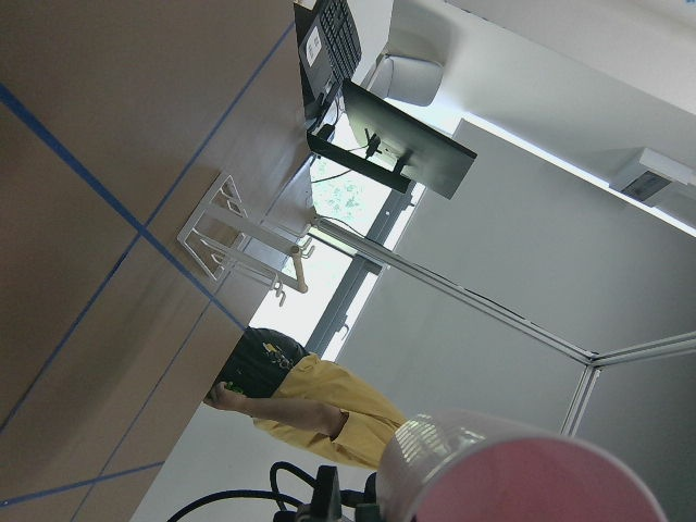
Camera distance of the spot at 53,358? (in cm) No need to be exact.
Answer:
roughly 62 centimetres
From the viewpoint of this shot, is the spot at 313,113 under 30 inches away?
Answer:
no
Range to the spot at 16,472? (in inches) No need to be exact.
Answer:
roughly 26 inches
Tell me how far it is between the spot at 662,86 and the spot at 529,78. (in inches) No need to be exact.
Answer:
roughly 22 inches
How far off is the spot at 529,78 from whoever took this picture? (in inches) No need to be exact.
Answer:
roughly 93 inches
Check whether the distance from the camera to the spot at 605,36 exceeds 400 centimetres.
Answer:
no
